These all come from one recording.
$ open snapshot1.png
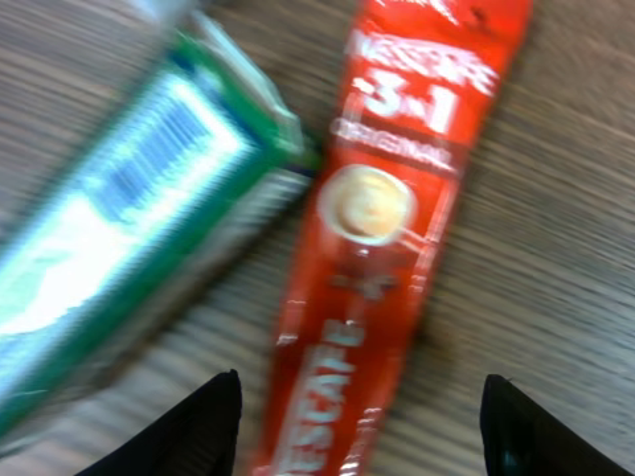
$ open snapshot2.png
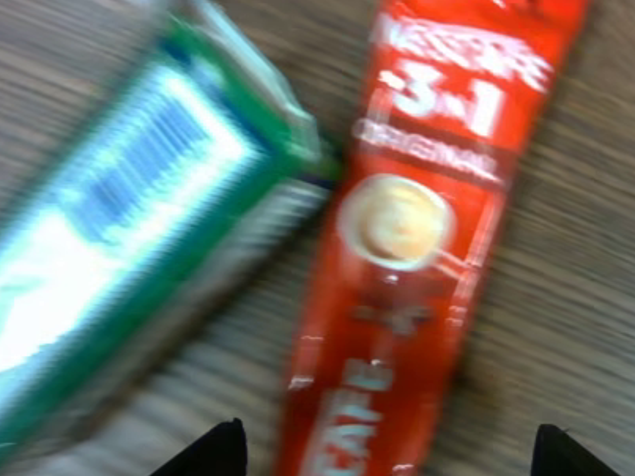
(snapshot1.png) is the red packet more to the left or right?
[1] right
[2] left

1

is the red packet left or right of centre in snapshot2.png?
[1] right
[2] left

1

